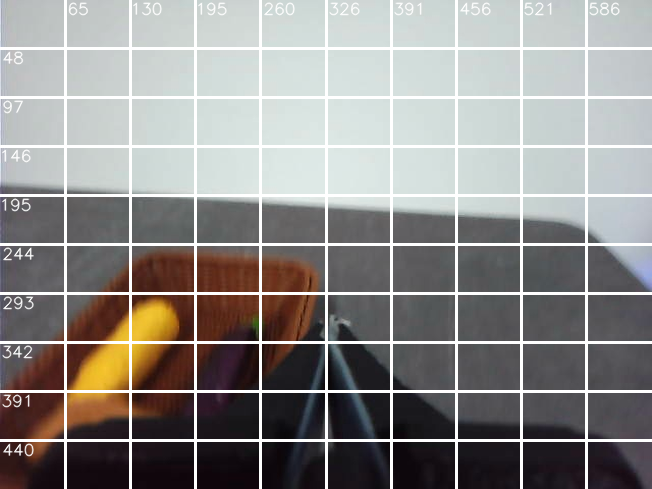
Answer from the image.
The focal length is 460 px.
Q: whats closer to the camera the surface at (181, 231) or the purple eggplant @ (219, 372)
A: The purple eggplant @ (219, 372) is the nearer one.
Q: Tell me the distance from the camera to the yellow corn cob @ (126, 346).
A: 37.2 centimetres.
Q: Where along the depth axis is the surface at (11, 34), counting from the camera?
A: I'd say 67.4 centimetres.
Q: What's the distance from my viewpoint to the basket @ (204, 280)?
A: Somewhere near 49.0 centimetres.
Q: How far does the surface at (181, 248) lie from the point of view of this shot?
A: Roughly 63.4 centimetres from the viewpoint.
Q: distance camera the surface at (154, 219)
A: Looks like 70.8 centimetres.
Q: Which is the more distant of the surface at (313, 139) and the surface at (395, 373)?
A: The farther one is the surface at (313, 139).
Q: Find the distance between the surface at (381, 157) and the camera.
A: About 74.8 centimetres from the camera.
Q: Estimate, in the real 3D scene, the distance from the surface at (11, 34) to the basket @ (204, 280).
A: Roughly 52.0 centimetres.
